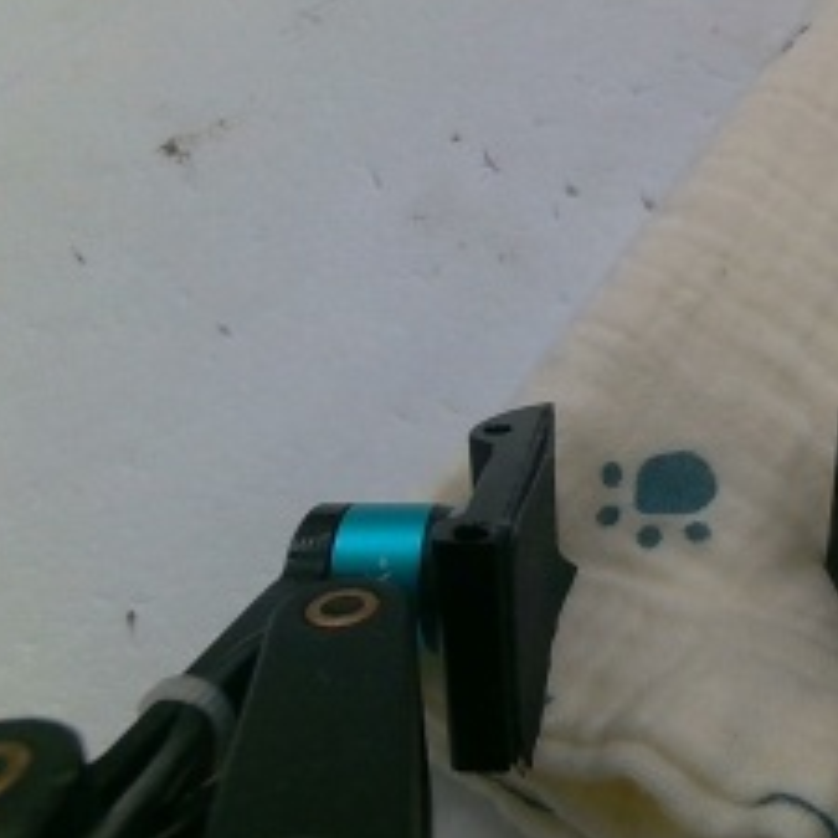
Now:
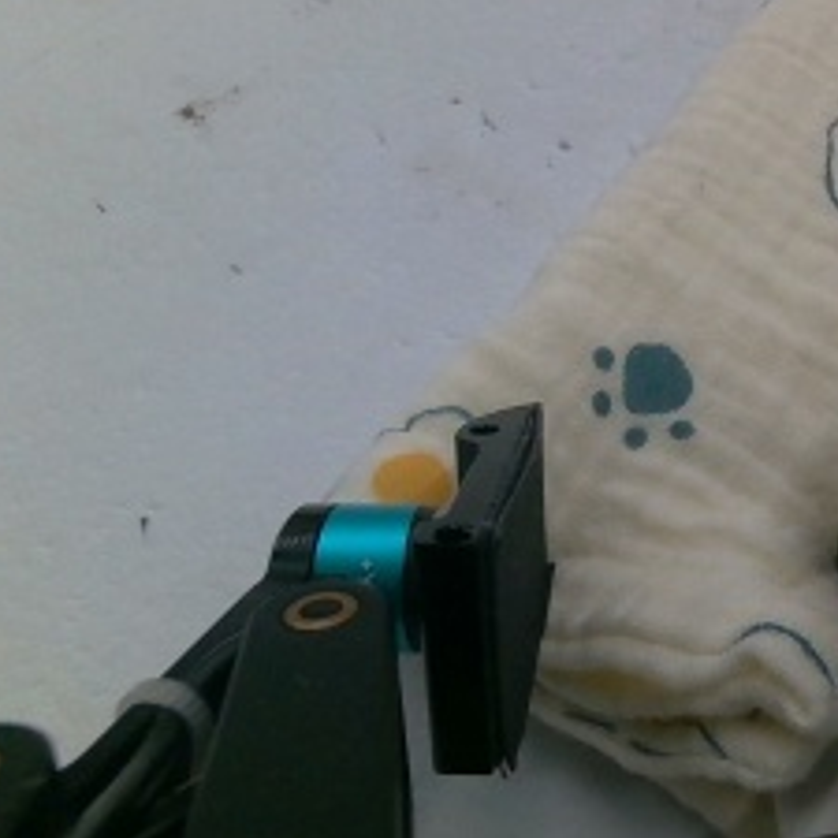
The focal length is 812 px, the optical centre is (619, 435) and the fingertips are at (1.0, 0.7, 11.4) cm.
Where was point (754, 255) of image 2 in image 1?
[781, 344]
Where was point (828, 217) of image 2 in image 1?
out of view
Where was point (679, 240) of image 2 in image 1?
[701, 336]
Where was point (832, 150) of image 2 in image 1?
out of view
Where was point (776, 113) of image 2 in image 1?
[802, 182]
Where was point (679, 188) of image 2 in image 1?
[700, 273]
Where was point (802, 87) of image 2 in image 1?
[829, 151]
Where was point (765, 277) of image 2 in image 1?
[793, 370]
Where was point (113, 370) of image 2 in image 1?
[96, 445]
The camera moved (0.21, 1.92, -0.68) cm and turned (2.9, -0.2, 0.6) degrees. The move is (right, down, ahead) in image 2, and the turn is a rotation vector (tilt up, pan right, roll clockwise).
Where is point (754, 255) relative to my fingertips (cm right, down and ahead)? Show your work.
Same point in image 1: (781, 344)
Lens distortion: small
With the camera's turn undone = (781, 344) rotated by (-2.9, 0.2, -0.6) degrees = (782, 384)
Disparity in y = 384 - 255 = 129 px
Pixels from centre = 384 - 435 = -51 px
Depth = (focal length * move down - pixels from centre * move ahead) / disparity = (812 * 1.92 - (-51) * (-0.68)) / 129 = (1559.04 - 34.68) / 129 = 1524.36 / 129 = 11.8 cm
Right of the camera = (x - centre x) * depth / focal length = (754 - 619) * 11.8 / 812 = 2.0 cm
Down from the camera = (y - centre y) * depth / focal length = (255 - 435) * 11.8 / 812 = -2.6 cm
Offset = (right, down, depth) - fingertips = (2.0, -2.6, 11.8) - (1.0, 0.7, 11.4) = (1.0, -3.3, 0.4) cm
Between the fingers? no
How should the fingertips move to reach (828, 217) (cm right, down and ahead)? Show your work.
Same point in image 1: out of view, so can't triangulate
Depth by eye ≈ 12.4 cm
Right of the camera = (x - centre x) * depth / focal length = (828 - 619) * 12.4 / 812 = 3.2 cm
Down from the camera = (y - centre y) * depth / focal length = (217 - 435) * 12.4 / 812 = -3.3 cm
Offset = (right, down, depth) - fingertips = (3.2, -3.3, 12.4) - (1.0, 0.7, 11.4) = (2.2, -4.0, 1.0) cm
Between the fingers? no
